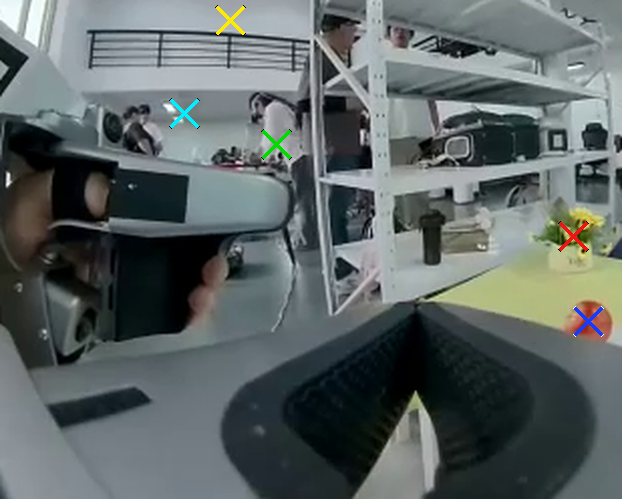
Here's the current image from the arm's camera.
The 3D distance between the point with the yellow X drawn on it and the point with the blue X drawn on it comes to 24.9 ft.
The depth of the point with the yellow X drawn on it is 18.4 ft.
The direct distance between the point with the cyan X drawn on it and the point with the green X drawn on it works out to 16.3 ft.
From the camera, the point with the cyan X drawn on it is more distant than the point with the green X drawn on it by 12.4 ft.
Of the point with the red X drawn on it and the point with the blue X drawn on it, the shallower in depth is the point with the blue X drawn on it.
